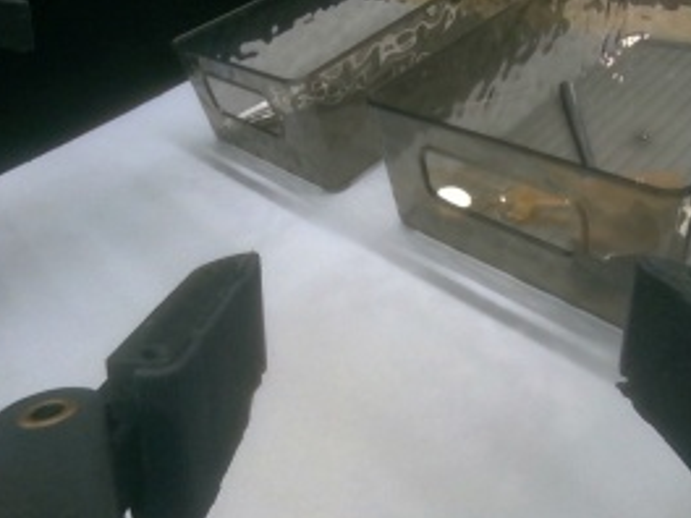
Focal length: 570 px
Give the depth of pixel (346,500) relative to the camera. Around 207 millimetres
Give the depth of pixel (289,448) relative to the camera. Around 229 millimetres
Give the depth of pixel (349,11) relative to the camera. Around 486 millimetres
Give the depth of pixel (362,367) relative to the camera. Around 249 millimetres
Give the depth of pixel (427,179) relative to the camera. Around 266 millimetres
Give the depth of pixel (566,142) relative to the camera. Around 326 millimetres
